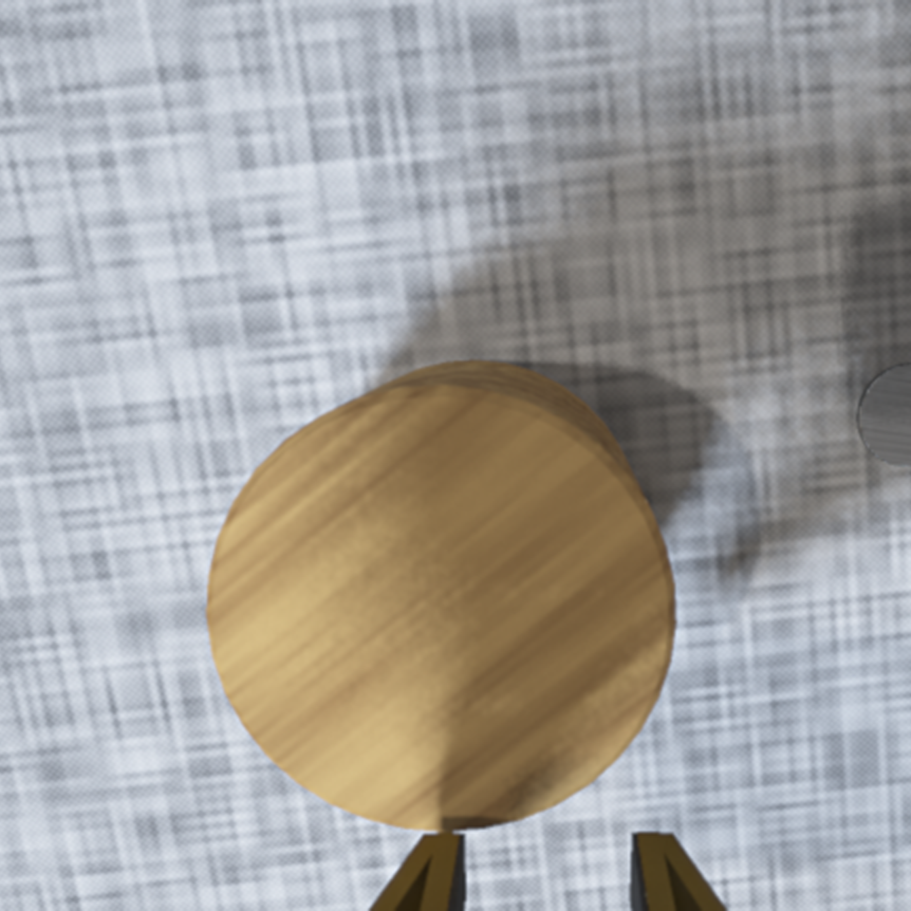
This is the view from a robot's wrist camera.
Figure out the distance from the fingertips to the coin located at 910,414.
9.7 cm.
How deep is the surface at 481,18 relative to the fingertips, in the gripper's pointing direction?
5.7 cm.
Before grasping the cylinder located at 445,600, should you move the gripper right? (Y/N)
N.
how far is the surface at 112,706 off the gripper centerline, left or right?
Left: 8.1 cm.
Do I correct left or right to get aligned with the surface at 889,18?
Right.
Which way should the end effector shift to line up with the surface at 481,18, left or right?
Left.
